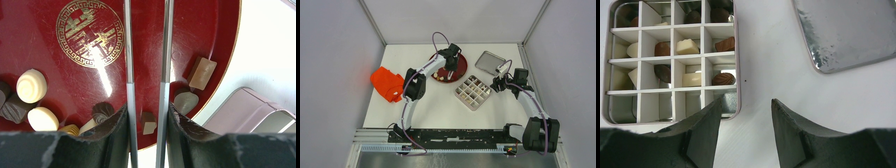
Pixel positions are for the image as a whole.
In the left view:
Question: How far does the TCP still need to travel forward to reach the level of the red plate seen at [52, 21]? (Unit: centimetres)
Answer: 6.4 centimetres

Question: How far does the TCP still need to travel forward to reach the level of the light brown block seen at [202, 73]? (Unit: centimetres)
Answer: 4.0 centimetres

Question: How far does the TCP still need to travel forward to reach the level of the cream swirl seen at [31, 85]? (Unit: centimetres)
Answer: 2.1 centimetres

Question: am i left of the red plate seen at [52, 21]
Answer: No

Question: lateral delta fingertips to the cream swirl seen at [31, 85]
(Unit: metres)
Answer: 0.125 metres to the left

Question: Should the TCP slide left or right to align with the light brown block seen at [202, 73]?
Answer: Right

